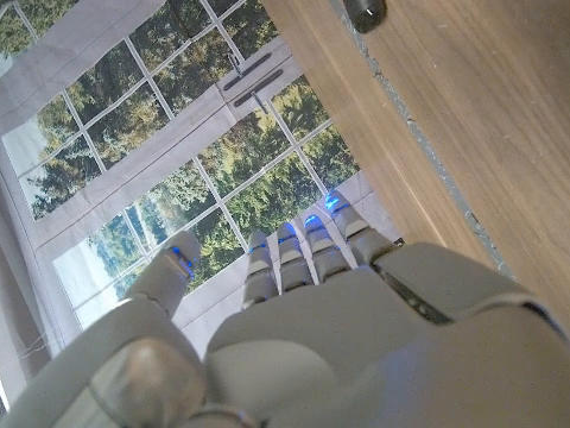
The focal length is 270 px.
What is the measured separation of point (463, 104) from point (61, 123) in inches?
31.98

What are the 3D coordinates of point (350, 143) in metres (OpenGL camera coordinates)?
(0.125, 0.123, -0.506)

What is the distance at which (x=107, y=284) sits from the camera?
1.895 feet

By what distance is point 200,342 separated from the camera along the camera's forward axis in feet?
1.76

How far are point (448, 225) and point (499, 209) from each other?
9.9cm

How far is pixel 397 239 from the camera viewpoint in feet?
1.71

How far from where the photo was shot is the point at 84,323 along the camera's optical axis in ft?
1.88

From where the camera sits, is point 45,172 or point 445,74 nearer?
point 445,74

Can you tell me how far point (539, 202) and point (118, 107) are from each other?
75.0cm

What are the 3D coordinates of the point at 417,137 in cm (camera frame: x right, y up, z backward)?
(14.1, 7.5, -28.3)

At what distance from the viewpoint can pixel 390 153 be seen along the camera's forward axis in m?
0.37

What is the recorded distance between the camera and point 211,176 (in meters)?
0.58

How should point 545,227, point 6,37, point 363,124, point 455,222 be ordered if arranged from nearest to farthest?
point 545,227
point 455,222
point 363,124
point 6,37

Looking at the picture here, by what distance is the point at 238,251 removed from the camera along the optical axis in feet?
1.81

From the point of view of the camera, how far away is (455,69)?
7.53 inches

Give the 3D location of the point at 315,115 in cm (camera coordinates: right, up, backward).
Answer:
(6.4, 18.8, -56.1)

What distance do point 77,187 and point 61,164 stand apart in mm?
70

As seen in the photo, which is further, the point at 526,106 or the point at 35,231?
the point at 35,231

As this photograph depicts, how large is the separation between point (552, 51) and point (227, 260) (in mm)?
516

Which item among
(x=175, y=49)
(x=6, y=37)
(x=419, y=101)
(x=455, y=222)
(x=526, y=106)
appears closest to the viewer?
(x=526, y=106)

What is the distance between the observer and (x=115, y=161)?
0.61 meters

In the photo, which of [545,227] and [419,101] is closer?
[545,227]

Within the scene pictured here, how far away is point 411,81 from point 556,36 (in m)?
0.12
